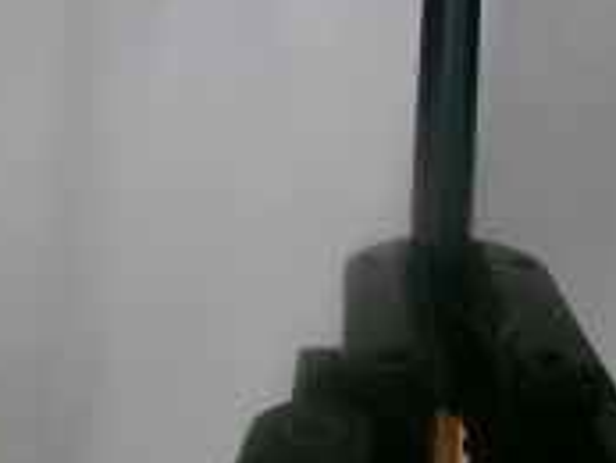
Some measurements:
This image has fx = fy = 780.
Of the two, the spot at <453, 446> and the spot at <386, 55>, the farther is the spot at <386, 55>.
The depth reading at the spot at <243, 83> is 247 millimeters.
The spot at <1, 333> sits 251 millimeters from the camera.
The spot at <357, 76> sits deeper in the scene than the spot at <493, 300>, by 161 millimeters.
